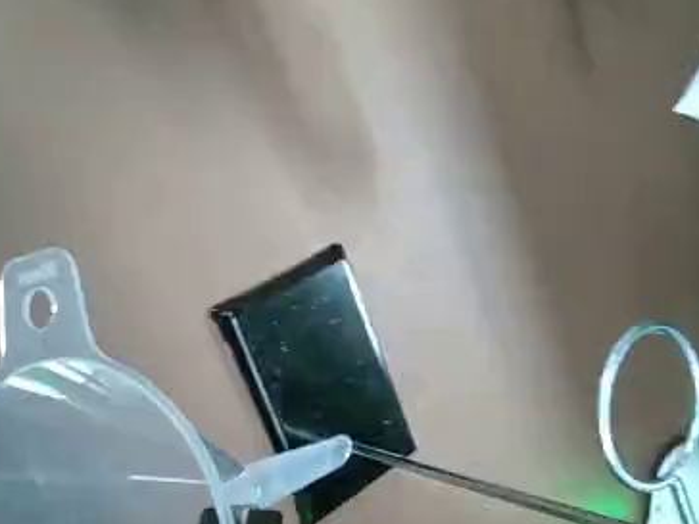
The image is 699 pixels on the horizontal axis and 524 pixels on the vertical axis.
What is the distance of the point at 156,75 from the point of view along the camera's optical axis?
1.830ft

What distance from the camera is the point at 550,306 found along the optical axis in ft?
2.632

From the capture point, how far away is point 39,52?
509 millimetres

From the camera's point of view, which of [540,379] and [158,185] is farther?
[540,379]

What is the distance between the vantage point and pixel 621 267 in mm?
872

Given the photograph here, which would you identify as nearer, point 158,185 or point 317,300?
point 158,185

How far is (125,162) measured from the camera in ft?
1.778

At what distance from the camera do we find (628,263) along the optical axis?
2.884ft

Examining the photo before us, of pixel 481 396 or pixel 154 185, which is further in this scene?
pixel 481 396

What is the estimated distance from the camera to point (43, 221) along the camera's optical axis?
0.506 metres

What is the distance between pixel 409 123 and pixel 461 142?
0.065 m

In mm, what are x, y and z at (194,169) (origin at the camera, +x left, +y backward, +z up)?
(120, -574, 71)

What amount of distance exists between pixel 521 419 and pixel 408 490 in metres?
0.158

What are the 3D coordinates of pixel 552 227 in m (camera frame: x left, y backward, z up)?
(-0.211, -0.806, 0.035)

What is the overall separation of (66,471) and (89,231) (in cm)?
35.6

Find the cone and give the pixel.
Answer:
(73, 490)

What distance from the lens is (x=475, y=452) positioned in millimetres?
739

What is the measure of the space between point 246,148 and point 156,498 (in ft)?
1.387
